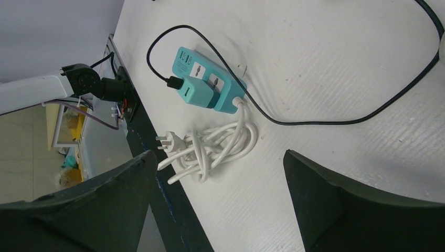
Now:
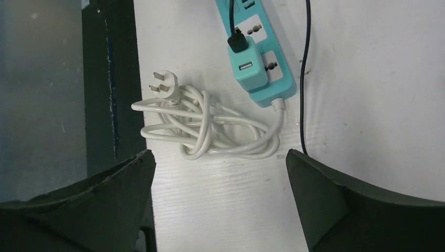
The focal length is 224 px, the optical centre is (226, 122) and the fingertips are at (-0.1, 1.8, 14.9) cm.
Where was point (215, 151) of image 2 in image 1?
[214, 163]
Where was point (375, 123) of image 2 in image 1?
[304, 62]
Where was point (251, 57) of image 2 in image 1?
[187, 85]
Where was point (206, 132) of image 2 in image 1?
[200, 152]
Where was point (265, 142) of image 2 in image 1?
[243, 132]
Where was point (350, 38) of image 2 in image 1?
[256, 28]
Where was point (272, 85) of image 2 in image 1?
[221, 93]
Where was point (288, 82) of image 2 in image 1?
[228, 83]
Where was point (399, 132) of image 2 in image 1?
[322, 54]
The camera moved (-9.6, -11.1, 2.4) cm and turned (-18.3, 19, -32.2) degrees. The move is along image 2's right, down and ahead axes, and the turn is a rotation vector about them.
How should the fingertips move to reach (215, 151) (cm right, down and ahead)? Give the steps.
Same point in image 1: (214, 163)
Lens distortion: small
Corrected for the turn = (214, 163) rotated by (18.3, -19, 32.2) degrees = (137, 58)
Parallax in y = 58 - 151 = -93 px
Pixels from centre = 58 - 122 = -64 px
Depth = (focal length × move down - pixels from centre × move ahead) / parallax = (224 × (-11.1) - (-64) × 2.4) / (-93) = (-2486.4 - (-153.6)) / (-93) = -2332.8 / (-93) = 25.1 cm
Right of the camera = (x - centre x) × depth / focal length = (215 - 226) × 25.1 / 224 = -1.2 cm
Down from the camera = (y - centre y) × depth / focal length = (151 - 122) × 25.1 / 224 = 3.2 cm
Offset = (right, down, depth) - fingertips = (-1.2, 3.2, 25.1) - (-0.1, 1.8, 14.9) = (-1.1, 1.4, 10.2) cm
Between the fingers? no
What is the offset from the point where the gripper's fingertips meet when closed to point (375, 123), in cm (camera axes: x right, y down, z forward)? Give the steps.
Same point in image 1: (304, 62)
Lens distortion: small
Corrected for the turn = (304, 62) rotated by (18.3, -19, 32.2) degrees = (274, 23)
Parallax in x = 274 - 375 = -101 px
Pixels from centre = 274 - 226 = 48 px
Depth = (focal length × move right - pixels from centre × move ahead) / parallax = (224 × (-9.6) - 48 × 2.4) / (-101) = (-2150.4 - 115.2) / (-101) = -2265.6 / (-101) = 22.4 cm
Right of the camera = (x - centre x) × depth / focal length = (375 - 226) × 22.4 / 224 = 14.9 cm
Down from the camera = (y - centre y) × depth / focal length = (123 - 122) × 22.4 / 224 = 0.1 cm
Offset = (right, down, depth) - fingertips = (14.9, 0.1, 22.4) - (-0.1, 1.8, 14.9) = (15.0, -1.7, 7.5) cm
Between the fingers? no
